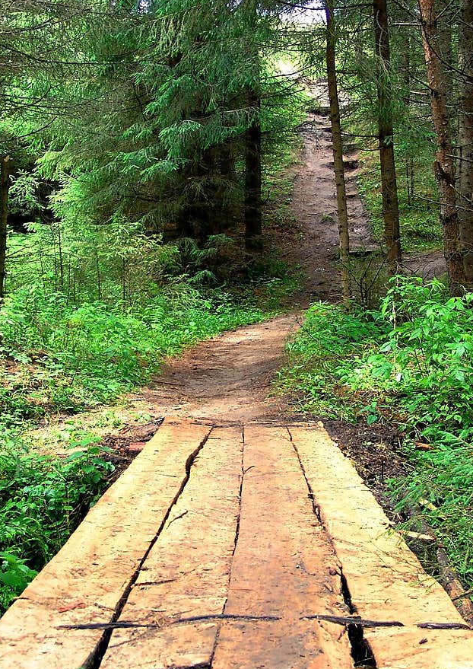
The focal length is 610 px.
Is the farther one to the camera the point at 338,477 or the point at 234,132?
the point at 234,132

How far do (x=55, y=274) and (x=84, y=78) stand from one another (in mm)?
4009

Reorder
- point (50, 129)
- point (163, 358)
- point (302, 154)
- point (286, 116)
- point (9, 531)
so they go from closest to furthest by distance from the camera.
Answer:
point (9, 531) < point (163, 358) < point (50, 129) < point (286, 116) < point (302, 154)

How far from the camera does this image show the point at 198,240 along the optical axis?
1734 cm

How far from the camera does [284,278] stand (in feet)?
63.8

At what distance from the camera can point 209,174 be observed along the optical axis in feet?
55.7

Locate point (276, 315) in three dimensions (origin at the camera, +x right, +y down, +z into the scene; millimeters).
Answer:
(1054, -504, 16029)

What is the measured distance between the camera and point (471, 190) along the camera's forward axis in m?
10.7

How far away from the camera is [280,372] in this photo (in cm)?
847

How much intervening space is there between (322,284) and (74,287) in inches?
347

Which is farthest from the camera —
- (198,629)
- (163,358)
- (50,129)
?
(50,129)

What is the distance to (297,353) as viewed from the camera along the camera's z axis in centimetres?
925

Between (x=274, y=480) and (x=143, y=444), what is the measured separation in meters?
1.58

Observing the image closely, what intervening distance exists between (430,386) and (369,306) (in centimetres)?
534

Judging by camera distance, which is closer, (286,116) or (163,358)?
(163,358)

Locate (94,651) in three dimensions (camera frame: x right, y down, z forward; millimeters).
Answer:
(-527, 1176, 2287)

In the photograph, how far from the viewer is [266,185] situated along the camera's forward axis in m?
25.3

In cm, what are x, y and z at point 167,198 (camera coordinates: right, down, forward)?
(-191, -378, 1694)

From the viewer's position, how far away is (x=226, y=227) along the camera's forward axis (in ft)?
64.1

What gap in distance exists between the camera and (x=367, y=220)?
24.3 metres

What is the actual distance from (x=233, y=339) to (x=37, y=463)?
27.3ft

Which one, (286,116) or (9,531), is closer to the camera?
(9,531)

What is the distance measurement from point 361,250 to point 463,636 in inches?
759
